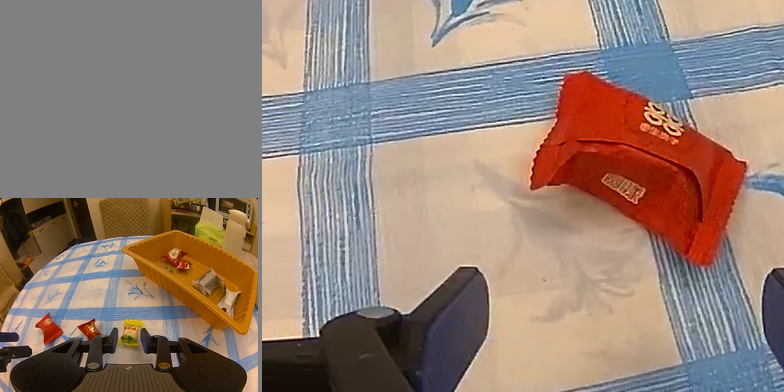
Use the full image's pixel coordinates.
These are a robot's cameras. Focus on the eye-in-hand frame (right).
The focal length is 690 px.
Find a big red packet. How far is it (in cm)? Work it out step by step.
Pixel: (638, 162)
Endpoints: (550, 125), (732, 210)
Apparent size = sqrt((732 - 550)^2 + (210 - 125)^2) = 201 px
Physical size ≈ 6.4 cm
Distance = focal length * physical size / apparent size = 690 * 6.4 / 201 = 22.0 cm
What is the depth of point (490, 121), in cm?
23.5
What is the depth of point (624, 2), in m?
0.270
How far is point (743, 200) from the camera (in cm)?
22.8
